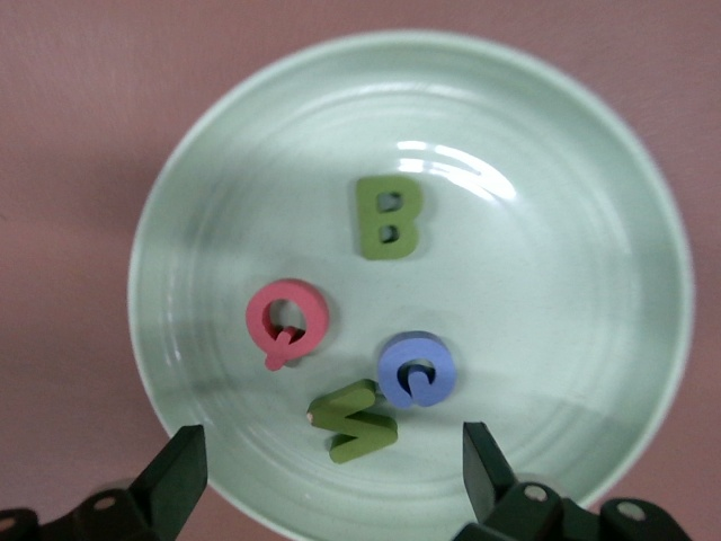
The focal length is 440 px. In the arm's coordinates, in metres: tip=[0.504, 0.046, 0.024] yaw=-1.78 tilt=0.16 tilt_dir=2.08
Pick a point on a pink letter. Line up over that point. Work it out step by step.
Pink letter: pixel (286, 344)
Spot straight below the gripper: (341, 406)
Gap right in the image ≈ -0.022 m
Gap up in the image ≈ 0.027 m
Image right, in the arm's axes = (cos(yaw), sin(yaw)) = (cos(-1.78), sin(-1.78)) = (-0.208, -0.978)
Image up, in the arm's axes = (-sin(yaw), cos(yaw)) = (0.978, -0.208)
Move = gap right × image right + gap up × image up = -0.022 × (-0.208, -0.978) + 0.027 × (0.978, -0.208) = (0.031, 0.016) m
Goal = tip + move = (0.504, 0.046) + (0.031, 0.016) = (0.535, 0.062) m
Distance to move = √(0.031² + 0.016²) = 0.035 m
Lined up to begin with (within 0.02 m)? 0.035 ≥ 0.02, so no
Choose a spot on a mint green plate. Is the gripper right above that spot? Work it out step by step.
Mint green plate: pixel (546, 271)
Spot straight below the gripper: (341, 406)
Gap right in the image ≈ 0.080 m
Gap up in the image ≈ 0.058 m
Image right, in the arm's axes = (cos(yaw), sin(yaw)) = (cos(-1.78), sin(-1.78)) = (-0.208, -0.978)
Image up, in the arm's axes = (-sin(yaw), cos(yaw)) = (0.978, -0.208)
Move = gap right × image right + gap up × image up = 0.080 × (-0.208, -0.978) + 0.058 × (0.978, -0.208) = (0.040, -0.090) m
Goal = tip + move = (0.504, 0.046) + (0.040, -0.090) = (0.544, -0.044) m
Distance to move = √(0.040² + (-0.090)²) = 0.098 m
Lined up (within 0.02 m)? 0.098 ≥ 0.02, so no
